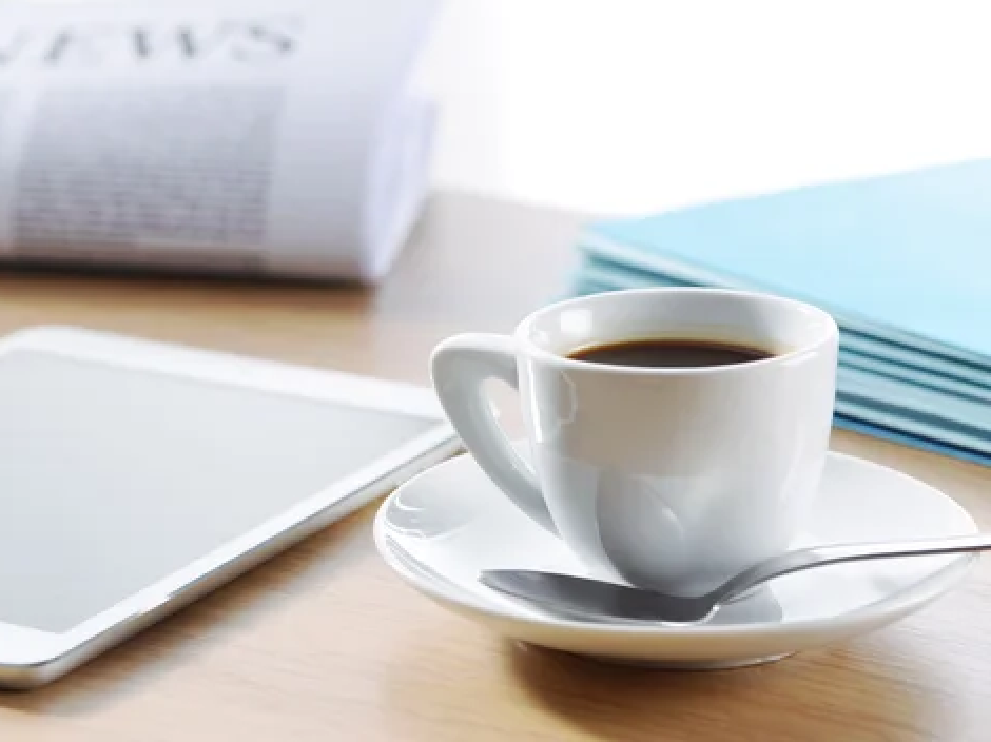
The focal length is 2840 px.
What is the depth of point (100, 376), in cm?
90.3
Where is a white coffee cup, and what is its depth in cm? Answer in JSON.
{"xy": [654, 428], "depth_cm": 66.2}
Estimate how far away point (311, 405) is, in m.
0.859
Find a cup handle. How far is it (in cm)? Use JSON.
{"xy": [477, 416], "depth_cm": 72.3}
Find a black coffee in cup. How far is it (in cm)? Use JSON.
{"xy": [669, 353], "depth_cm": 71.2}
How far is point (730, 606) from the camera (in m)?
0.680
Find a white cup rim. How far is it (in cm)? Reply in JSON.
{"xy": [675, 372], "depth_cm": 65.4}
